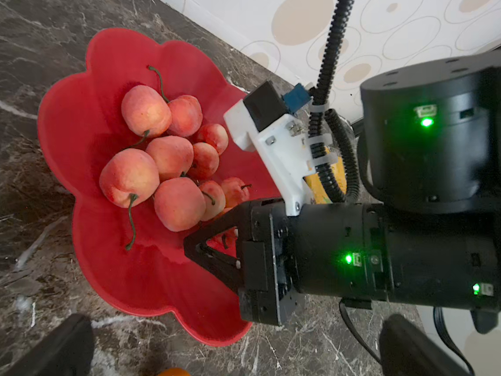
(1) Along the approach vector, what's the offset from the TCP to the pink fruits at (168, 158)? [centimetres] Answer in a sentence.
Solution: Looking down the gripper's axis, the fingertips are behind the pink fruits at (168, 158) by 16.1 cm.
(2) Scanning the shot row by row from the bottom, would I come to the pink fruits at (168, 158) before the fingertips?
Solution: No.
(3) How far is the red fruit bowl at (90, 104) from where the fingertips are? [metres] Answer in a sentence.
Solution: Measured from the fingertips, the red fruit bowl at (90, 104) is 0.186 m away.
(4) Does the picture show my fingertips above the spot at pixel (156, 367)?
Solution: Yes.
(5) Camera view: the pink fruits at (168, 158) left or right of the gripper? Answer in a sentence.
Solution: Aligning the TCP with the pink fruits at (168, 158) requires a shift to the left.
